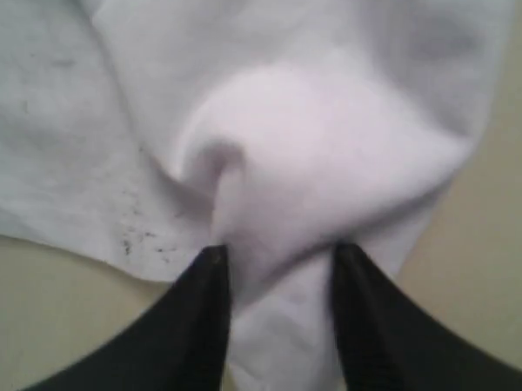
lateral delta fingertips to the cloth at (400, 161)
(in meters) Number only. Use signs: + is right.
+0.031

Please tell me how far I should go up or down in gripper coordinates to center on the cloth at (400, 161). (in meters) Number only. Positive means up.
+0.032

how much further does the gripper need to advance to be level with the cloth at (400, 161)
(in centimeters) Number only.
0.6

